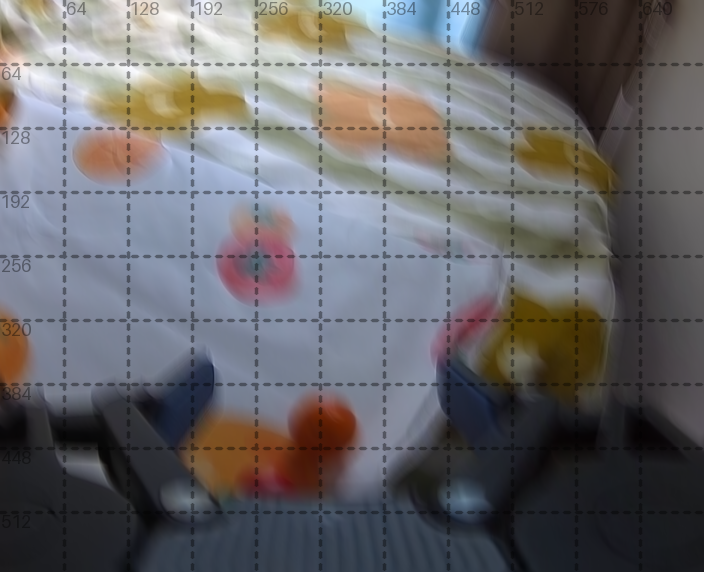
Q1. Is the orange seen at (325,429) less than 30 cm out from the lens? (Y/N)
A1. Y.

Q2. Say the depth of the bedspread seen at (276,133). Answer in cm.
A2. 76.2

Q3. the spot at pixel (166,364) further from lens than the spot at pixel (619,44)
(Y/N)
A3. N.

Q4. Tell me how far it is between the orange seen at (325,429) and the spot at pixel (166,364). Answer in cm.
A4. 10.9

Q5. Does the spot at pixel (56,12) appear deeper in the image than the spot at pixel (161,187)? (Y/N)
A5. Y.

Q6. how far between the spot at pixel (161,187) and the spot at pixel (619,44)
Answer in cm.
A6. 133.9

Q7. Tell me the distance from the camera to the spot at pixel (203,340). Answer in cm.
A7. 29.1

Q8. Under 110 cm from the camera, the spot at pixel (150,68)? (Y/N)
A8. Y.

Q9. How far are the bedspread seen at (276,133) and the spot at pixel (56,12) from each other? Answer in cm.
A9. 87.3

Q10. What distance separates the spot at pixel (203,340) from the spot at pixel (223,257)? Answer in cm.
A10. 7.3

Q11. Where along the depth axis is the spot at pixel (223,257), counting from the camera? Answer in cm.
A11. 33.8

